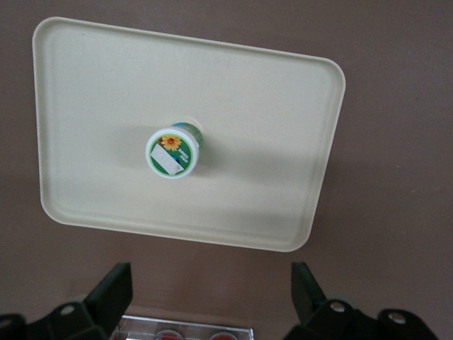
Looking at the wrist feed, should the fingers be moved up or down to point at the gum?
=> Up.
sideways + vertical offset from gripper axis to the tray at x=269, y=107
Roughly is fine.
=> 0.06 meters right, then 0.11 meters up.
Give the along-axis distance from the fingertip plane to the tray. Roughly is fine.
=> 0.21 meters.
